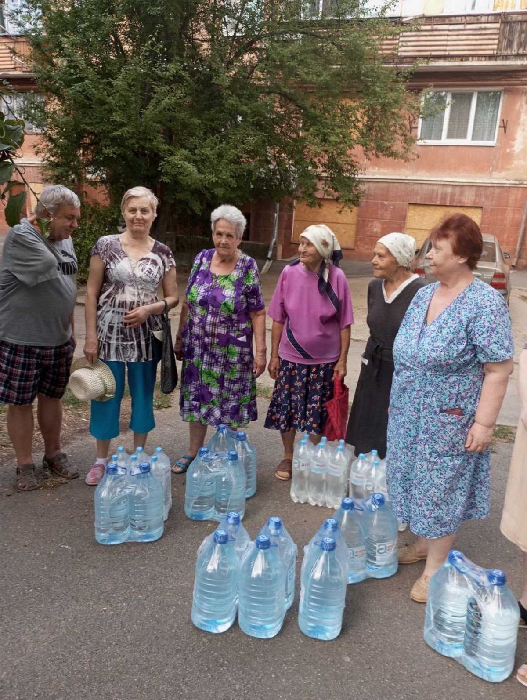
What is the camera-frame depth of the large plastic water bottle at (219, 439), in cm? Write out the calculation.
Edge pixels: (221, 424), (221, 453)
True span parallel to the image plane ≈ 19.5 cm
Span in the image = 453 − 424 = 29 px
Focal length ≈ 550 px
Distance = focal length × true span / span in the image = 550 × 19.5 / 29 = 369.8 cm
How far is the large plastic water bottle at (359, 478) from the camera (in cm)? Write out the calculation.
Edge pixels: (364, 454), (357, 502)
True span parallel to the image plane ≈ 30.9 cm
Span in the image = √((364 − 357)² + (502 − 454)²) = 49 px
Distance = focal length × true span / span in the image = 550 × 30.9 / 49 = 346.8 cm
